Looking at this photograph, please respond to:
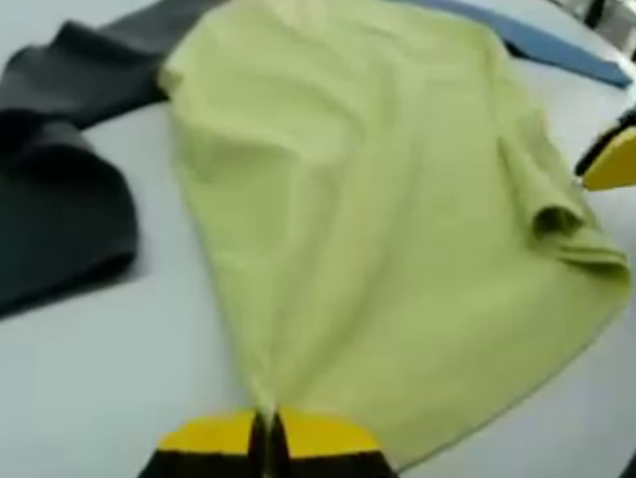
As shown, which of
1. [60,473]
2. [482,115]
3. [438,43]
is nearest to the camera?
[60,473]

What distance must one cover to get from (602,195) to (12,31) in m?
0.528

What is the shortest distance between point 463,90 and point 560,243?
136 millimetres

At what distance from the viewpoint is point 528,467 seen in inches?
4.96

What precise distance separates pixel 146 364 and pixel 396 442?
0.093m

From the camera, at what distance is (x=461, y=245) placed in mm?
182

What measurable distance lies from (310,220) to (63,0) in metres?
0.394

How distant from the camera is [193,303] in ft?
0.487

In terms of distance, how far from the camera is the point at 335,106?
0.232 metres

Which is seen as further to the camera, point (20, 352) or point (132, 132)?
point (132, 132)

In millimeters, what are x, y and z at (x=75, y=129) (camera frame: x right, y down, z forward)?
(-133, -62, 191)

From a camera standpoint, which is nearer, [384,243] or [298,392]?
[298,392]

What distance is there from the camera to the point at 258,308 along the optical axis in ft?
0.468

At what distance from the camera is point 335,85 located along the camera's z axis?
247 mm

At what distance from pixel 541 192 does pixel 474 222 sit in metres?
0.051

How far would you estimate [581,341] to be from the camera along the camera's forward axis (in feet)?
0.530

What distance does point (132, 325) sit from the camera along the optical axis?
138 millimetres

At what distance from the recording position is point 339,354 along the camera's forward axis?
0.144m

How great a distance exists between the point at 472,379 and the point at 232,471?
10.3cm

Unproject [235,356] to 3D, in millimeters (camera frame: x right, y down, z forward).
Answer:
(-29, 42, 138)

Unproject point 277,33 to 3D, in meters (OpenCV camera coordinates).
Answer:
(-0.027, -0.158, 0.283)

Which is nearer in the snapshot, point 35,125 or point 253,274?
point 253,274

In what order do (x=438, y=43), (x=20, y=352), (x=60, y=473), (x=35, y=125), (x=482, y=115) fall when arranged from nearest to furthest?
(x=60, y=473) → (x=20, y=352) → (x=35, y=125) → (x=482, y=115) → (x=438, y=43)
